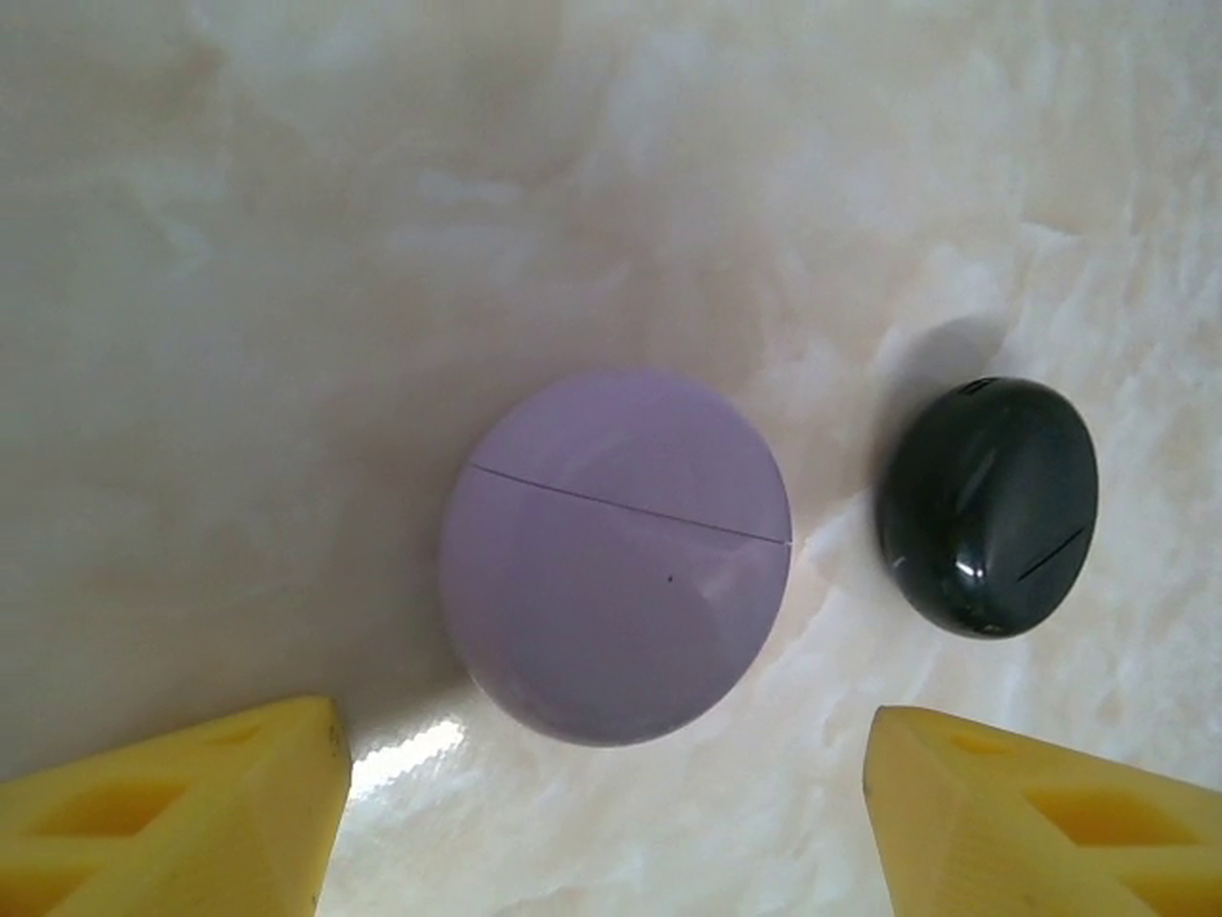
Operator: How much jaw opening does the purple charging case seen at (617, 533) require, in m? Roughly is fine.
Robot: 0.05 meters
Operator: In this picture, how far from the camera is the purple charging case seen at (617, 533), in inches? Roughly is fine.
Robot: I'd say 3 inches.
